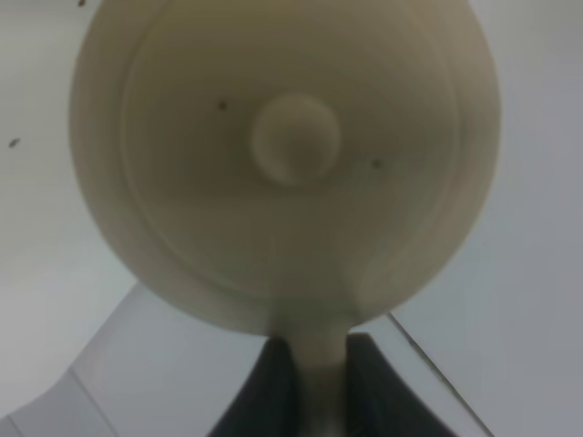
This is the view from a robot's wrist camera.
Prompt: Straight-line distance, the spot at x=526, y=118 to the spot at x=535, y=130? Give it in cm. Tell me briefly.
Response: The vector from the spot at x=526, y=118 to the spot at x=535, y=130 has a length of 1cm.

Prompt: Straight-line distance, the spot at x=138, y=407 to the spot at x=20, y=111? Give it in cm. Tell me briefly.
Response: The vector from the spot at x=138, y=407 to the spot at x=20, y=111 has a length of 39cm.

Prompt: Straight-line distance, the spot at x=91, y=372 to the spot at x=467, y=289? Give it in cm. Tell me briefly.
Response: The vector from the spot at x=91, y=372 to the spot at x=467, y=289 has a length of 39cm.

